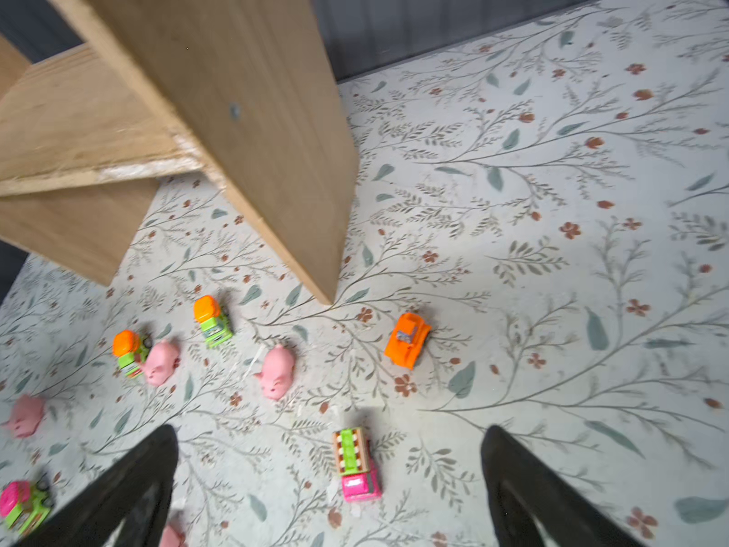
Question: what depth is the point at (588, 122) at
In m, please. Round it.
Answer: 0.36 m

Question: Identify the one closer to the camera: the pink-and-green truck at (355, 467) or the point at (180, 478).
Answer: The pink-and-green truck at (355, 467)

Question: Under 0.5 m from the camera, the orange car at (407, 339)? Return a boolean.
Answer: True

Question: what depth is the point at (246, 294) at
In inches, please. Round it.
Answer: 15 in

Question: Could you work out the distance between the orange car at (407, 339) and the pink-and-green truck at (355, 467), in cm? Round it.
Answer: 10 cm

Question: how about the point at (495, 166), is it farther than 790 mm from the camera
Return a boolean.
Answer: False

